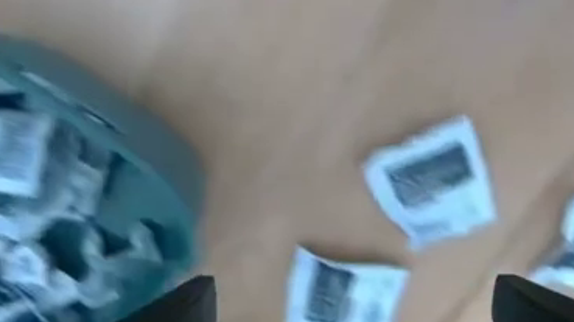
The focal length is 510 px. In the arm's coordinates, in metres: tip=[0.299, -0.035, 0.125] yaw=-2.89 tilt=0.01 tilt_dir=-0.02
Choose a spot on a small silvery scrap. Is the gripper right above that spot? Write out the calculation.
Small silvery scrap: pixel (428, 173)
Spot straight below the gripper: (331, 151)
Gap right in the picture ≈ 0.044 m
Gap up in the picture ≈ -0.009 m
Picture right, in the arm's axes = (cos(yaw), sin(yaw)) = (cos(-2.89), sin(-2.89)) = (-0.969, -0.249)
Picture up, in the arm's axes = (-sin(yaw), cos(yaw)) = (0.249, -0.969)
Move = gap right * picture right + gap up * picture up = 0.044 * (-0.969, -0.249) + (-0.009) * (0.249, -0.969) = (-0.045, -0.002) m
New position = tip + move = (0.299, -0.035) + (-0.045, -0.002) = (0.254, -0.037) m
Distance to move = sqrt((-0.045)^2 + (-0.002)^2) = 0.045 m
Lined up (within 0.02 m)? 0.045 >= 0.02, so no
